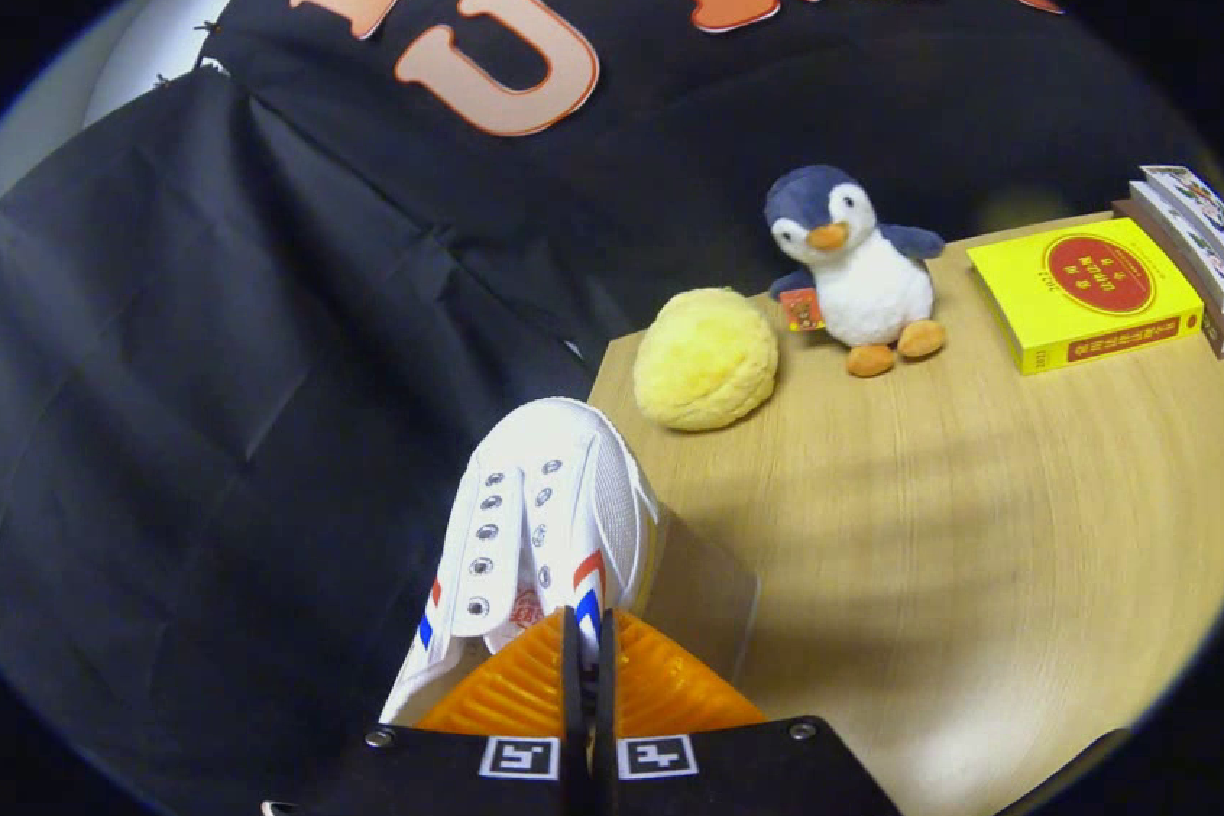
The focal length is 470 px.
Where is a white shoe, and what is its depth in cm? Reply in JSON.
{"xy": [549, 540], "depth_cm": 15.9}
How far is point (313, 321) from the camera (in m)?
0.759
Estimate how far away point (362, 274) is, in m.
0.808
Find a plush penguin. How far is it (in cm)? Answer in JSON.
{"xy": [857, 255], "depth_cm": 35.1}
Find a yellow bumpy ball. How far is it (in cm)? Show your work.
Location: (709, 345)
Opposite edges: (635, 359), (777, 359)
Apparent size = 777 - 635 = 142 px
True size ≈ 14.3 cm
Depth = focal length · true size / apparent size = 470 · 14.3 / 142 = 47.3 cm
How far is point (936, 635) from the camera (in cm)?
22.8
